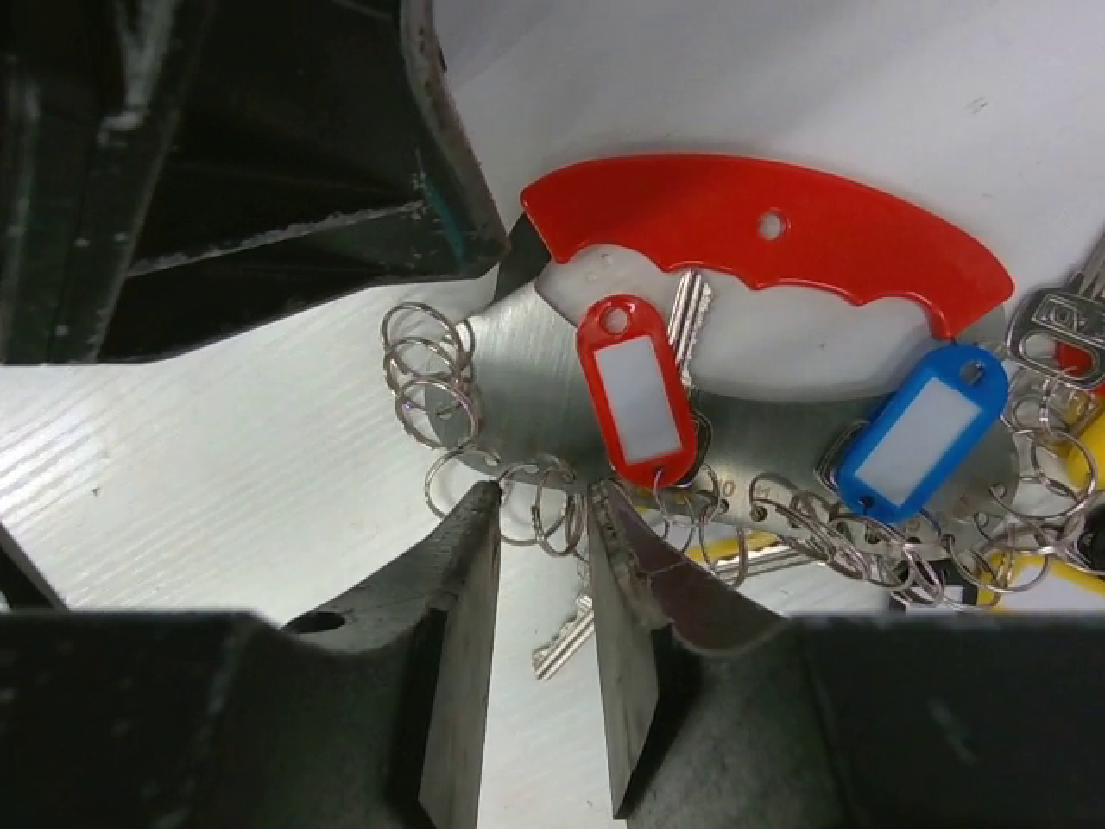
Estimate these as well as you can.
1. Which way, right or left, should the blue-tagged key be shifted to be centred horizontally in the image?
left
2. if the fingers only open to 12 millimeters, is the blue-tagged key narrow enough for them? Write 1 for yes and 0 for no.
0
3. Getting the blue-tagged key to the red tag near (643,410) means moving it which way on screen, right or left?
left
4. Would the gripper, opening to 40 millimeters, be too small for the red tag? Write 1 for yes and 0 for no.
0
